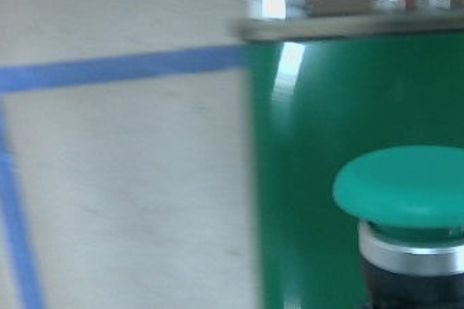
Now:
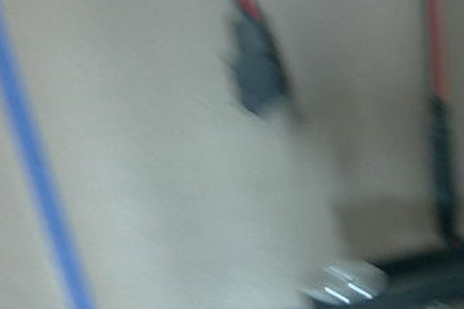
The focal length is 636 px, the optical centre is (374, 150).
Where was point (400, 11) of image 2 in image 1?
out of view
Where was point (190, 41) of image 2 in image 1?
out of view
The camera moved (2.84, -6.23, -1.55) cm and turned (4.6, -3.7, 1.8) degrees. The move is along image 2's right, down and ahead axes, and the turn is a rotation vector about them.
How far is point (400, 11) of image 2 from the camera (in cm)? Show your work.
In image 1: out of view, so can't triangulate
Estimated depth ≈ 25.9 cm
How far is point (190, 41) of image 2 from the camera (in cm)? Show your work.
In image 1: out of view, so can't triangulate
Estimated depth ≈ 25.6 cm
